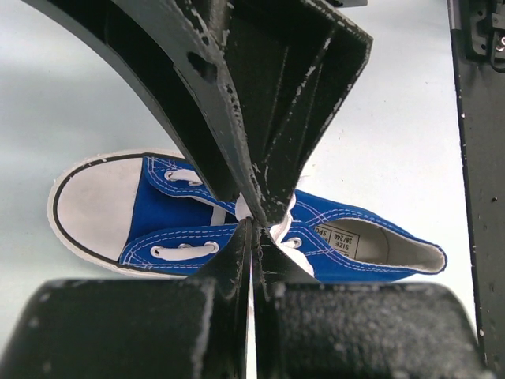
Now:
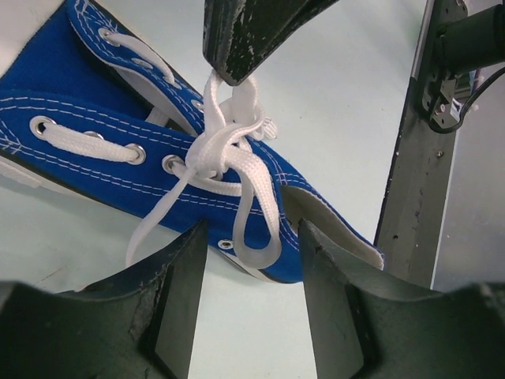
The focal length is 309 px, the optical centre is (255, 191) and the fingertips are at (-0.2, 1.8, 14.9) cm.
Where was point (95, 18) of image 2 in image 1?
[161, 167]
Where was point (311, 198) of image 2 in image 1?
[356, 221]
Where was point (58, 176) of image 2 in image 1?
[176, 272]
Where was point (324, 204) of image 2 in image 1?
[369, 221]
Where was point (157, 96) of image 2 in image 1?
[211, 203]
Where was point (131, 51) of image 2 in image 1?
[186, 180]
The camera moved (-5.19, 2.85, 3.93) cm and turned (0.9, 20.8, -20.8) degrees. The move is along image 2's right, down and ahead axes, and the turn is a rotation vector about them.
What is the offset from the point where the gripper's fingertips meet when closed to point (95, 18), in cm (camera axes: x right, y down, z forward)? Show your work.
Same point in image 1: (161, 167)
Lens distortion: small
Without the rotation = (161, 167) rotated by (-0.9, -20.8, 20.8) degrees = (38, 107)
Disparity in y = 107 − 18 = 89 px
Pixels from centre = 107 − 191 = -84 px
Depth = (focal length × move down − pixels from centre × move ahead) / disparity = (309 × 2.85 − (-84) × 3.93) / 89 = (880.65 − (-330.12)) / 89 = 1210.77 / 89 = 13.6 cm
Right of the camera = (x − centre x) × depth / focal length = (95 − 255) × 13.6 / 309 = -7.0 cm
Down from the camera = (y − centre y) × depth / focal length = (18 − 191) × 13.6 / 309 = -7.6 cm
Offset = (right, down, depth) − fingertips = (-7.0, -7.6, 13.6) − (-0.2, 1.8, 14.9) = (-6.8, -9.4, -1.3) cm
Between the fingers? no
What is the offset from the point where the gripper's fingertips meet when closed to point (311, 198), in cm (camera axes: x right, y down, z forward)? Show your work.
Same point in image 1: (356, 221)
Lens distortion: small
Without the rotation = (356, 221) rotated by (-0.9, -20.8, 20.8) degrees = (226, 237)
Disparity in x = 226 − 311 = -85 px
Pixels from centre = 226 − 255 = -29 px
Depth = (focal length × move right − pixels from centre × move ahead) / disparity = (309 × (-5.19) − (-29) × 3.93) / (-85) = (-1603.71 − (-113.97)) / (-85) = -1489.74 / (-85) = 17.5 cm
Right of the camera = (x − centre x) × depth / focal length = (311 − 255) × 17.5 / 309 = 3.2 cm
Down from the camera = (y − centre y) × depth / focal length = (198 − 191) × 17.5 / 309 = 0.4 cm
Offset = (right, down, depth) − fingertips = (3.2, 0.4, 17.5) − (-0.2, 1.8, 14.9) = (3.4, -1.4, 2.6) cm
Between the fingers? no
